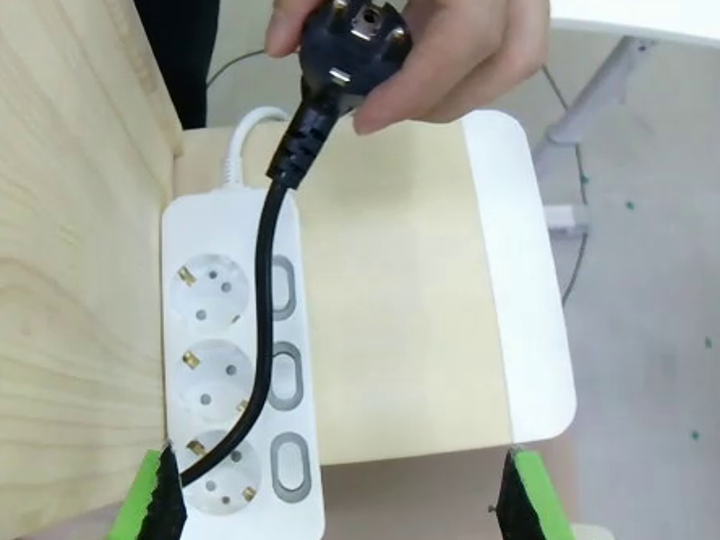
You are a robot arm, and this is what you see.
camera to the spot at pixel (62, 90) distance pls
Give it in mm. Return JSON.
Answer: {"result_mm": 155}
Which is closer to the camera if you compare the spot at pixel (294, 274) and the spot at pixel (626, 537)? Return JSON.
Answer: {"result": "spot at pixel (294, 274)"}
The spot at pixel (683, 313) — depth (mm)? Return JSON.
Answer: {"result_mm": 1363}
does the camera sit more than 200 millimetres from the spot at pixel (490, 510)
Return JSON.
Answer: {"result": true}
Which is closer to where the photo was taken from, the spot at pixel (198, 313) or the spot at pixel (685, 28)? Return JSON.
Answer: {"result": "spot at pixel (198, 313)"}
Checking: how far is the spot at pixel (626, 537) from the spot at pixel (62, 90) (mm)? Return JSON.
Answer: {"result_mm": 1461}
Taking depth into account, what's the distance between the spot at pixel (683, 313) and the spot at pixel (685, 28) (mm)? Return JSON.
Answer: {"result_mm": 1080}
